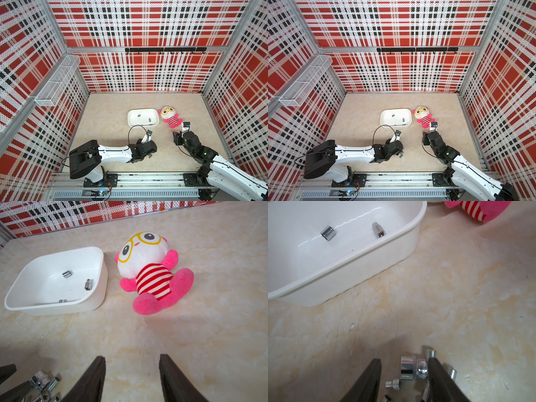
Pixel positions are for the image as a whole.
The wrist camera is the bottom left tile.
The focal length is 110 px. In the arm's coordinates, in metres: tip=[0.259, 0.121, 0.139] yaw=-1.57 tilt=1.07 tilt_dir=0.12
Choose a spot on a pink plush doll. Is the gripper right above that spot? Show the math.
Pink plush doll: pixel (146, 270)
Spot straight below the gripper: (145, 373)
Offset right in the picture ≈ 0.019 m
Offset up in the picture ≈ 0.155 m
Picture right, in the arm's axes = (cos(yaw), sin(yaw)) = (cos(-1.57), sin(-1.57)) = (0.001, -1.000)
Picture up, in the arm's axes = (-sin(yaw), cos(yaw)) = (1.000, 0.001)
Move = offset right × picture right + offset up × picture up = 0.019 × (0.001, -1.000) + 0.155 × (1.000, 0.001) = (0.155, -0.019) m
Goal = tip + move = (0.259, 0.121) + (0.155, -0.019) = (0.414, 0.102) m
Length of the move = √(0.155² + (-0.019)²) = 0.156 m
Lined up (within 0.02 m)? 0.156 ≥ 0.02, so no
